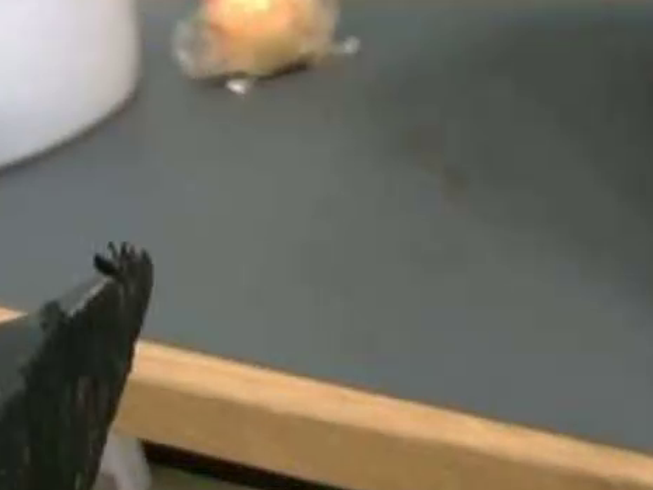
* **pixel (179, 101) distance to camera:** 45.8 cm
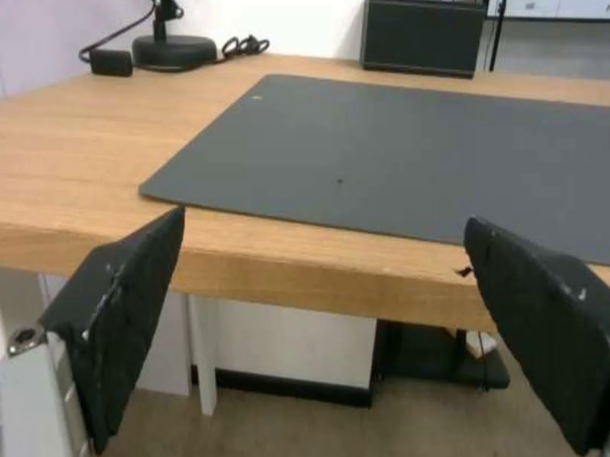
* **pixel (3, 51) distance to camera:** 76.8 cm
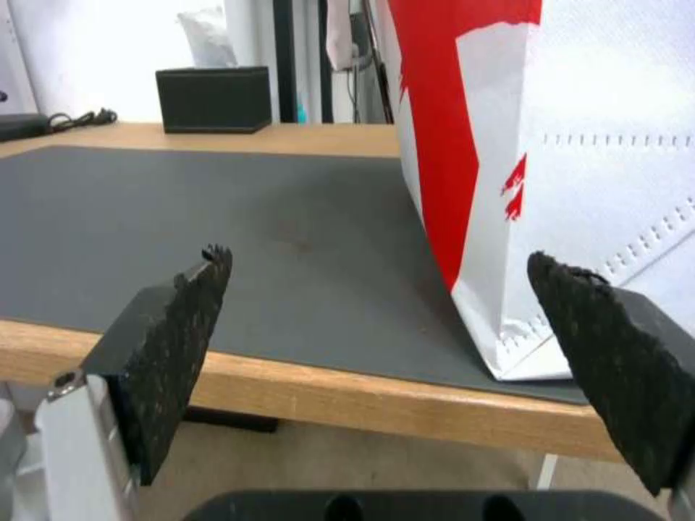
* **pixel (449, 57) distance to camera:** 18.1 cm
